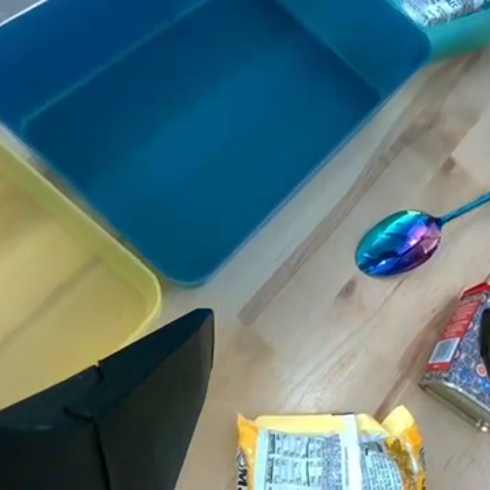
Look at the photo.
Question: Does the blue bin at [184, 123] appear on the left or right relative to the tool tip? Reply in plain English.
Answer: That's left.

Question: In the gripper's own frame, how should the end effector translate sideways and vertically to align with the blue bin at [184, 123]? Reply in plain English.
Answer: Move 4.1 inches left and 1.3 inches up.

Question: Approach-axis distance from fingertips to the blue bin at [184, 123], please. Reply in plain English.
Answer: That'd be 9.6 inches.

